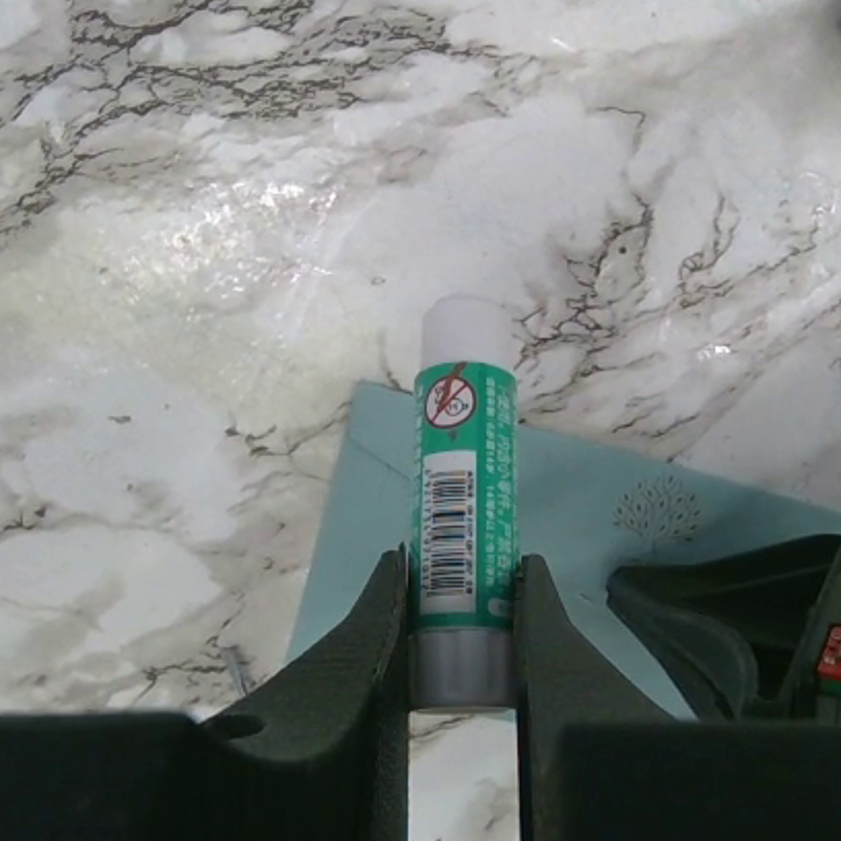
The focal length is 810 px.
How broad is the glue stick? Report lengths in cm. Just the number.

1.7

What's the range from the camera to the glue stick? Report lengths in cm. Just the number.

13.2

